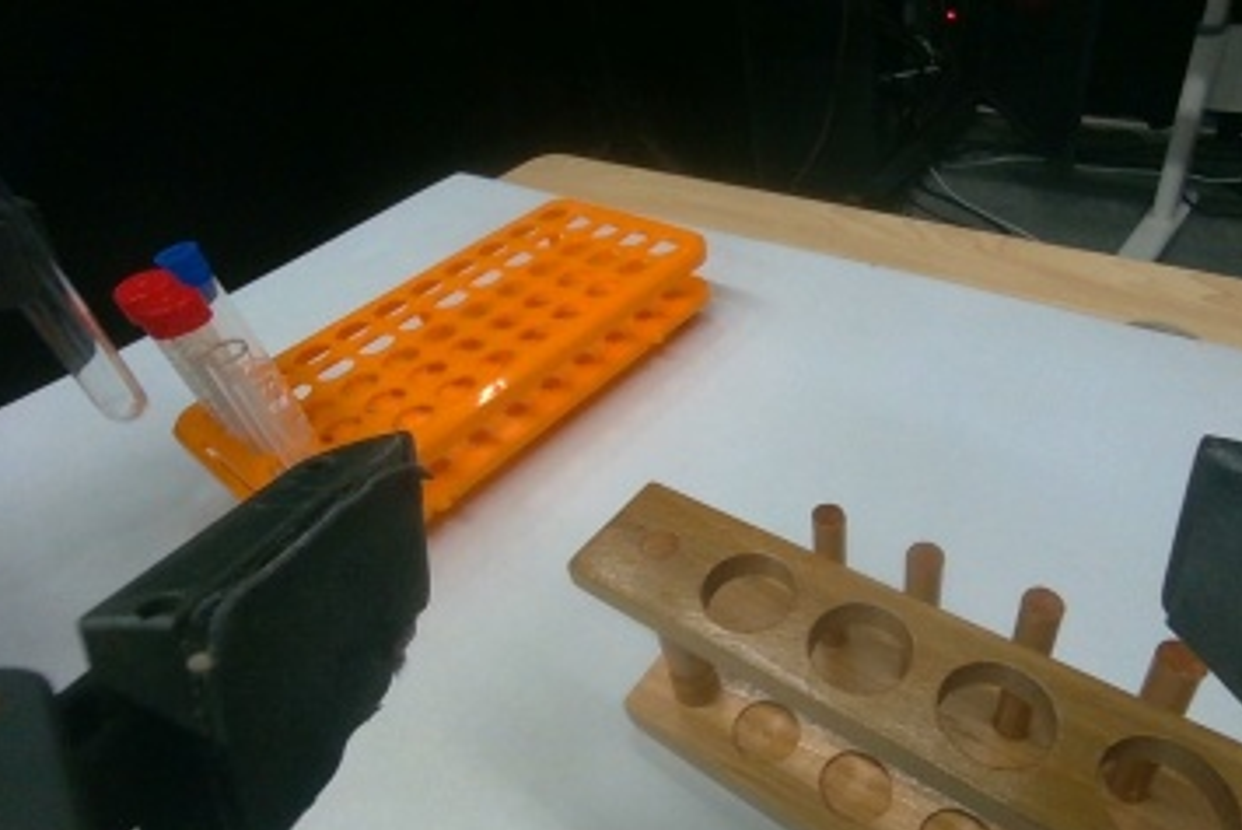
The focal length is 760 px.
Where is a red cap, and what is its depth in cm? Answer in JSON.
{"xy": [159, 302], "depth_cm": 26.5}
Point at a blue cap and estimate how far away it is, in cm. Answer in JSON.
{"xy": [180, 257], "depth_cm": 30.3}
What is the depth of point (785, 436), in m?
0.346
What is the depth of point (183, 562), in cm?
6.1
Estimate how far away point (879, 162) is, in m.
1.718
